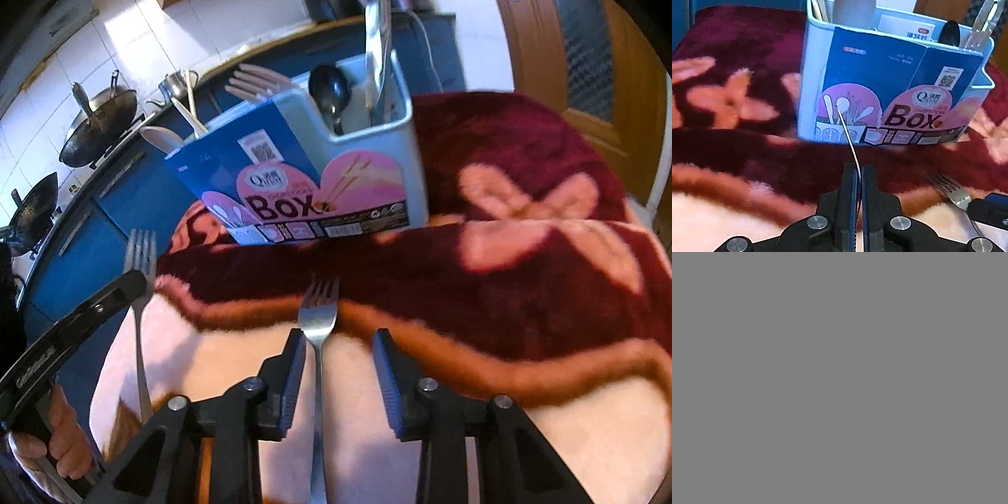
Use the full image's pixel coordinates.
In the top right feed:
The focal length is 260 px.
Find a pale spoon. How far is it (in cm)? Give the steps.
Location: (855, 2)
Edges: (833, 1), (877, 6)
Size in pixels = √((877 - 833)² + (6 - 1)²) = 44 px
True size ≈ 2.8 cm
Depth = focal length × true size / size in pixels = 260 × 2.8 / 44 = 16.5 cm
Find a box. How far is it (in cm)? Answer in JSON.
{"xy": [888, 85], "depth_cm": 19.6}
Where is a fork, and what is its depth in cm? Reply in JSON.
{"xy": [851, 140], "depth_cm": 23.9}
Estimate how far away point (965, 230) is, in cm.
18.6
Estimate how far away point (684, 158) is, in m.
0.17
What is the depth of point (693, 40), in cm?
30.8
